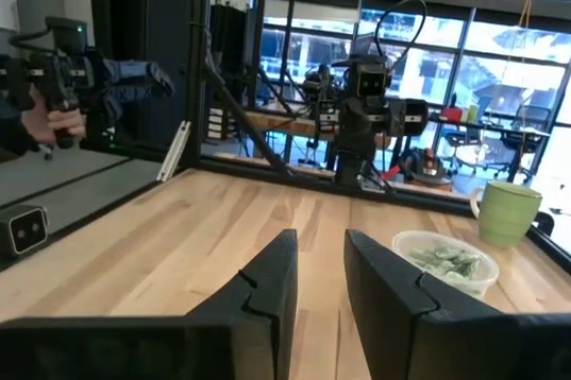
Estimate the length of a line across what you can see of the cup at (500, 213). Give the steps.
Real span: about 11.4 cm
Endpoints: (470, 203), (530, 223)
Span in the image = sqrt((530 - 470)^2 + (223 - 203)^2) = 63 px
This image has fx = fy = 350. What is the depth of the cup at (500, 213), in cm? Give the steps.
Depth = focal length * real span / span in the image = 350 * 11.4 / 63 = 63.3 cm
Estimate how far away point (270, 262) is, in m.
0.08
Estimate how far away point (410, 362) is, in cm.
6.4
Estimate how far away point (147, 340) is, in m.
0.03
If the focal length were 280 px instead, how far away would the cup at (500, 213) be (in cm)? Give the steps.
Depth = focal length * real span / span in the image = 280 * 11.4 / 63 = 50.7 cm
